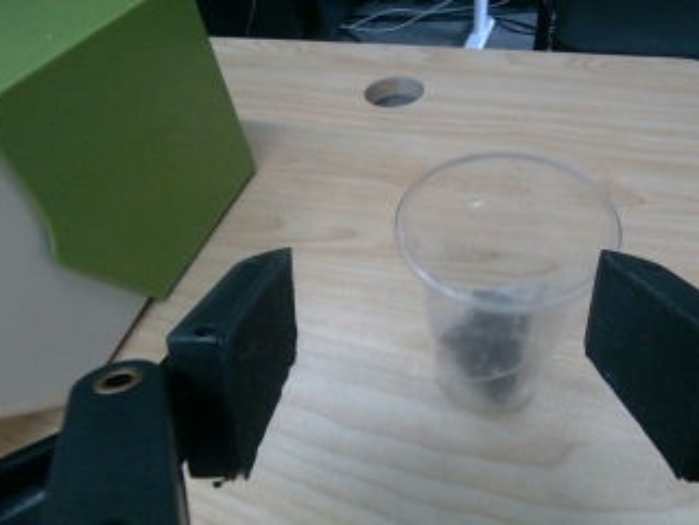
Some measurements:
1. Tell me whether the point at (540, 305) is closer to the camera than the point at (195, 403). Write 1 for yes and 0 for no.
0
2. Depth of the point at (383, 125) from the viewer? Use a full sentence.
Looking through the camera, the point at (383, 125) is about 14.2 inches away.
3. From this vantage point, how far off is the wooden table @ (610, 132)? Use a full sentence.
The camera sees the wooden table @ (610, 132) at a depth of 12.4 inches.
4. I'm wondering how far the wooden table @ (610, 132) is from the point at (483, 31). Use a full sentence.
The distance from the point at (483, 31) to the wooden table @ (610, 132) is 62.1 inches.
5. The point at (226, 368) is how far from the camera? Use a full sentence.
The camera is separated from the point at (226, 368) by 2.8 inches.
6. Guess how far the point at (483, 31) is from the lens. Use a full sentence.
Along the camera's viewing axis, the point at (483, 31) is 65.8 inches out.
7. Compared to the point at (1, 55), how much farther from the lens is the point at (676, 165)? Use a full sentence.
Behind the point at (1, 55), at a greater camera distance, sits the point at (676, 165), by 2.8 inches.
